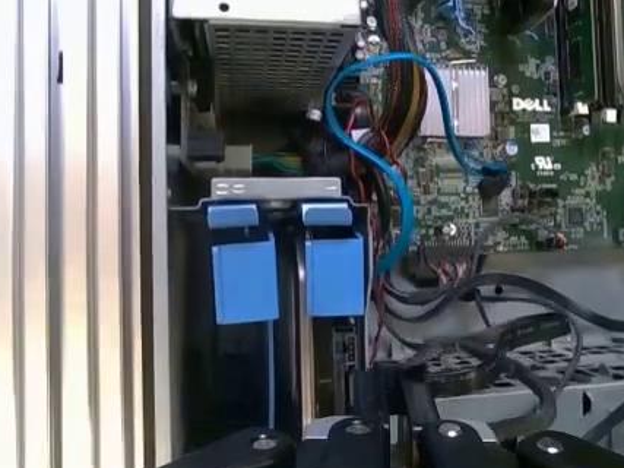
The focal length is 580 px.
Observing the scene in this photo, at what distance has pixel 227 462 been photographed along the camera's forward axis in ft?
0.373

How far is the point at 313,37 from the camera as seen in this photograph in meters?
0.201

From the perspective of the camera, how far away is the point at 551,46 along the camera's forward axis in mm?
355

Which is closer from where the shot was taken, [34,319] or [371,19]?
[371,19]

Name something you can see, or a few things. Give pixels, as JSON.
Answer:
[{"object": "dark wire connector", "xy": [393, 388]}]

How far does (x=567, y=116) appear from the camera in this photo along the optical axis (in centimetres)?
35.7

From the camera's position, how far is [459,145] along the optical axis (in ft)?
1.136

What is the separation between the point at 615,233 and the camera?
364 mm

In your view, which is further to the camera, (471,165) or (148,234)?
(471,165)

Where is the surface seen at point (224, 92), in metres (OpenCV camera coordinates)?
(-0.041, -0.067, 0.276)

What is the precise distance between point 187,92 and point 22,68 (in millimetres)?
176

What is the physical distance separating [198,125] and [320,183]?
0.055 meters

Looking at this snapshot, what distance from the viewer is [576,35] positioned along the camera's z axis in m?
0.342

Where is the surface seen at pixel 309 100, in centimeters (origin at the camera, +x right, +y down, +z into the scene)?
(-0.1, -6.8, 29.2)

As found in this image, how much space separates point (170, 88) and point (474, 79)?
0.205 meters

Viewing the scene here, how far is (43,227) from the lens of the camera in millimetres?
334

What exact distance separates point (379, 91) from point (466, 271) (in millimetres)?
120
